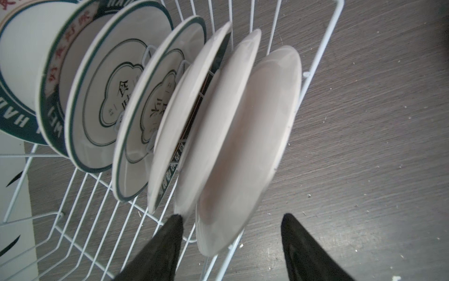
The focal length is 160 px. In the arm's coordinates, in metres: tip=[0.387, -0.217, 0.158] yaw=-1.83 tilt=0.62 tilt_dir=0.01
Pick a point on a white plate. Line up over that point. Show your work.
White plate: pixel (139, 26)
Going straight down, the gripper lands at: (228, 224)
Offset right in the picture ≈ -0.086 m
Offset up in the picture ≈ 0.149 m
Picture right, in the arm's axes = (cos(yaw), sin(yaw)) = (cos(-1.83), sin(-1.83)) = (-0.256, -0.967)
Picture up, in the arm's axes = (-sin(yaw), cos(yaw)) = (0.967, -0.256)
Move = offset right × picture right + offset up × picture up = -0.086 × (-0.256, -0.967) + 0.149 × (0.967, -0.256) = (0.166, 0.045) m
Target = tip + move = (0.387, -0.217) + (0.166, 0.045) = (0.553, -0.172) m
Distance to move = √(0.166² + 0.045²) = 0.172 m
Lined up to begin with (within 0.02 m)? 0.172 ≥ 0.02, so no
